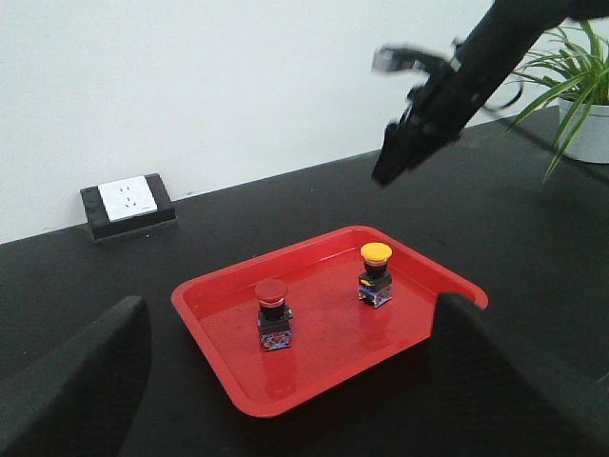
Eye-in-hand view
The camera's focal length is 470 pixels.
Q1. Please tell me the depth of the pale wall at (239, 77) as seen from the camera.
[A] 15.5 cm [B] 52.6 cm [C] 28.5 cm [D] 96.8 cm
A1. [D] 96.8 cm

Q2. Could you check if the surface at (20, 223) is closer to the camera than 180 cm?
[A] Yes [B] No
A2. [A] Yes

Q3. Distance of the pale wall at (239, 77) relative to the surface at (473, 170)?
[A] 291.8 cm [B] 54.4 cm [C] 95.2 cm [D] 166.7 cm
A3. [B] 54.4 cm

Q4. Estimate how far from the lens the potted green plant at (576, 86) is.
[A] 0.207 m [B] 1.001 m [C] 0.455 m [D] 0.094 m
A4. [B] 1.001 m

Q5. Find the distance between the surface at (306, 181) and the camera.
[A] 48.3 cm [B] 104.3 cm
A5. [B] 104.3 cm

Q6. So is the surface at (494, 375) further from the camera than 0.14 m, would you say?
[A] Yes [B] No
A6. [B] No

